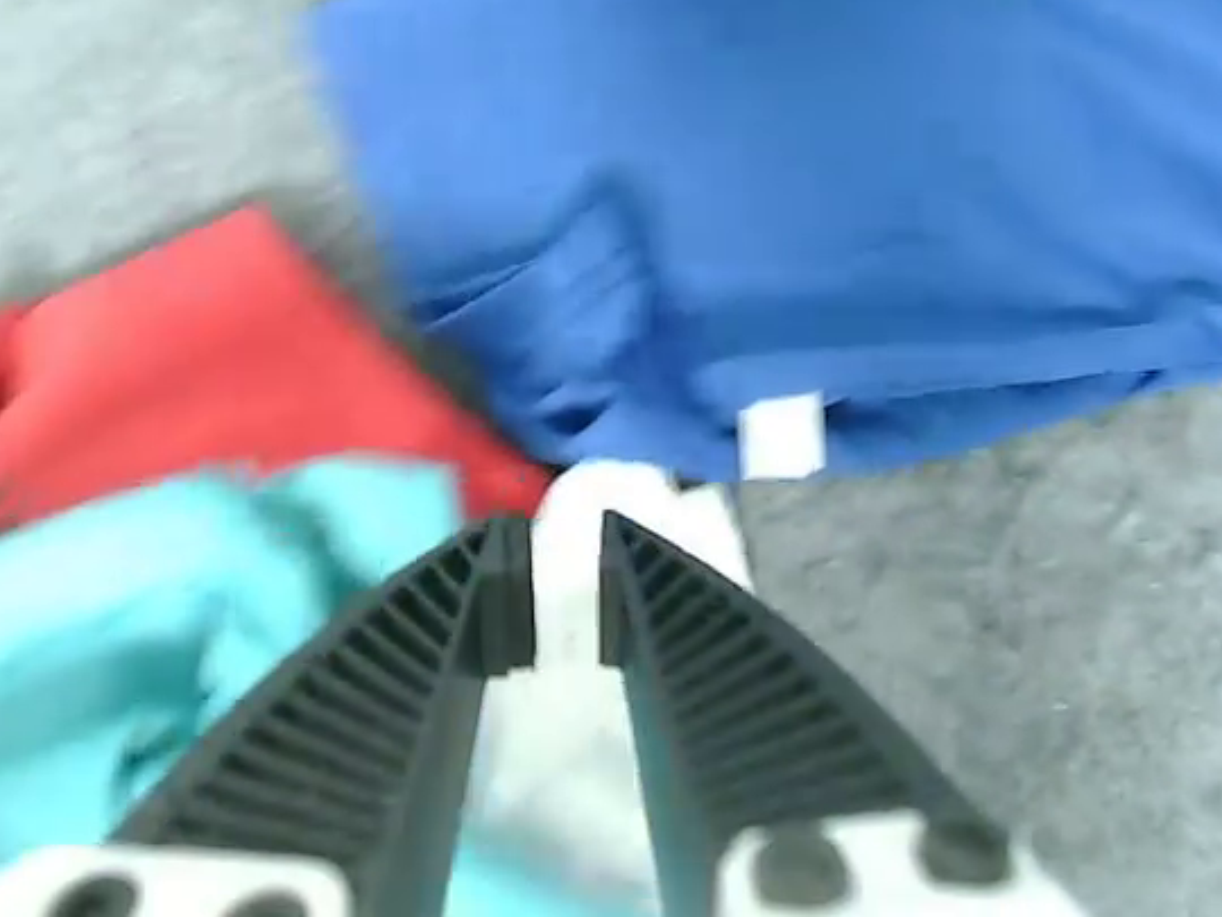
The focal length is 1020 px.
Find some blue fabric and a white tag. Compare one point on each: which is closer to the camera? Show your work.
Blue fabric: at (57, 657), depth ≈ 19.8 cm
White tag: at (781, 431), depth ≈ 22.3 cm
Comparison: 19.8 < 22.3
Closer to the camera: blue fabric
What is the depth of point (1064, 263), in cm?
23.3
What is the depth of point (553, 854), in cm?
22.7
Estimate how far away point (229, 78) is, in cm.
25.1
